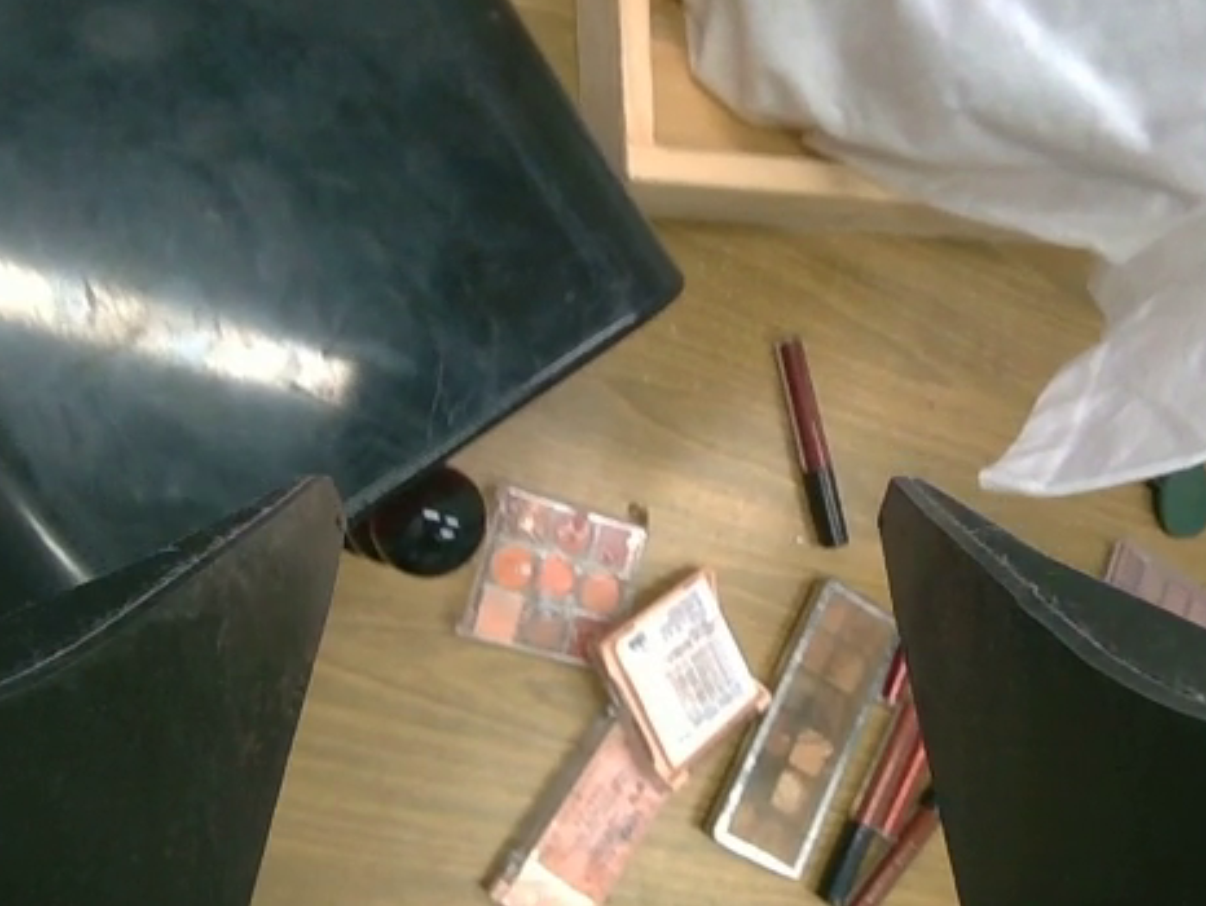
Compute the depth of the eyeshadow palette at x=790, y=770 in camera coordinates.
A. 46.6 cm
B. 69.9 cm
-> A. 46.6 cm
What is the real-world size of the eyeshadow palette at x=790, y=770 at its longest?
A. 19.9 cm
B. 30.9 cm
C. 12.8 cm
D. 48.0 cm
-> C. 12.8 cm
